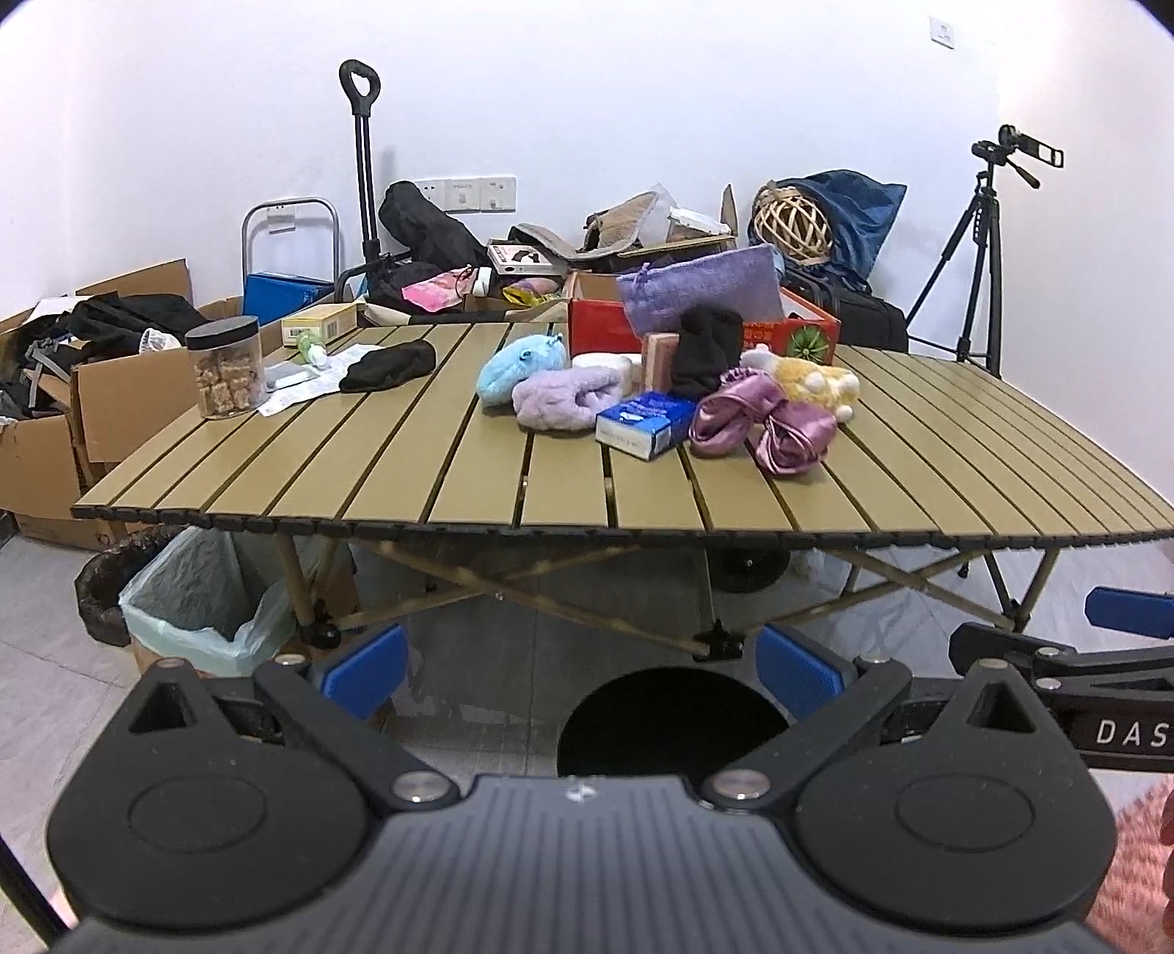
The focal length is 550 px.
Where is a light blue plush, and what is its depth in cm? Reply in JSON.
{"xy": [521, 368], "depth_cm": 45.3}
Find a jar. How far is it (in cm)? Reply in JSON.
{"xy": [224, 368], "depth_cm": 46.7}
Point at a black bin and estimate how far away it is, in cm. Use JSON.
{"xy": [671, 717], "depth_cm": 54.8}
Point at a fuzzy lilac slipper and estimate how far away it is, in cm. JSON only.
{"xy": [570, 395], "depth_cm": 42.5}
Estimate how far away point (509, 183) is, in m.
1.188
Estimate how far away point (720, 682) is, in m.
0.510
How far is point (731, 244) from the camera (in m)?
0.931
